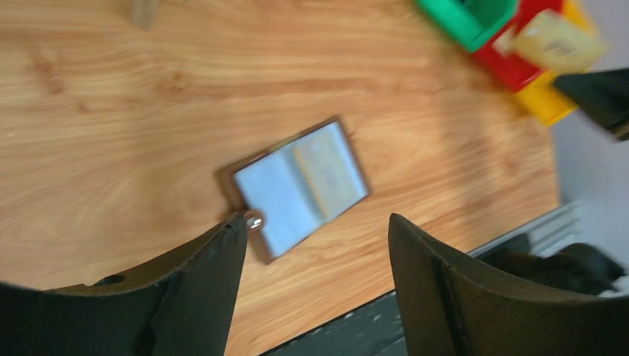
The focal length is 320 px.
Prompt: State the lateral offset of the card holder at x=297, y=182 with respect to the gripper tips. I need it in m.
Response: 0.022 m to the left

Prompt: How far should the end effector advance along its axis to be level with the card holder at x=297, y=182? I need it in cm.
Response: ~12.8 cm

